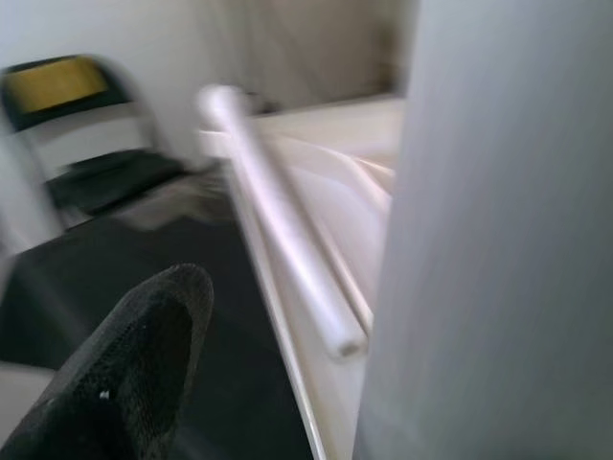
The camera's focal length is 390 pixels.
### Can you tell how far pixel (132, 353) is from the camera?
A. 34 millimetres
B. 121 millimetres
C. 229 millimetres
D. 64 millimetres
D. 64 millimetres

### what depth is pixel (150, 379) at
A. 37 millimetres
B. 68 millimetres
B. 68 millimetres

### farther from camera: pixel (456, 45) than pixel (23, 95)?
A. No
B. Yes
A. No

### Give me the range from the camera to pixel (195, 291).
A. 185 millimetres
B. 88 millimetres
B. 88 millimetres

